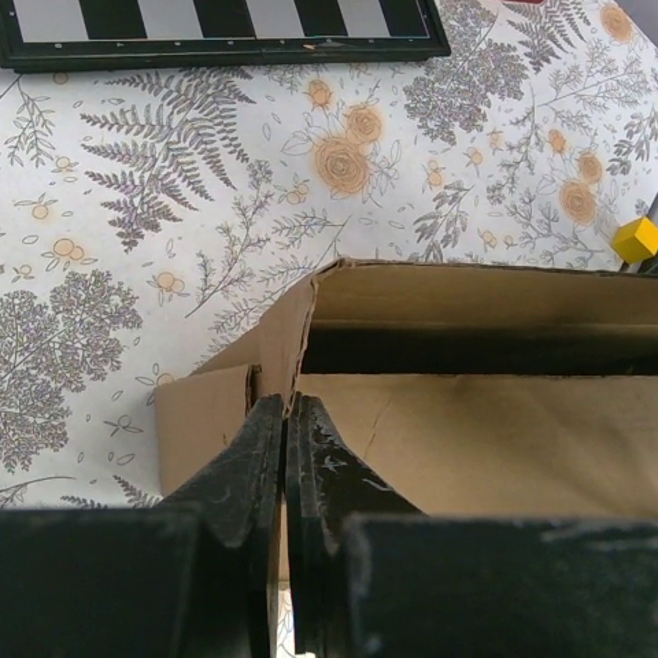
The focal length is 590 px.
Left or right: in which direction does the checkered board @ 58,34 need to move to be horizontally centred, with the camera kept still?
[A] right
[B] left
A
Left or right: which way does the checkered board @ 58,34 travel to reach the small yellow cube @ 639,236 in this shot?
[A] left
[B] right
B
In the image, should the small yellow cube @ 639,236 move up or down to reach the checkered board @ 58,34?
[A] down
[B] up
B
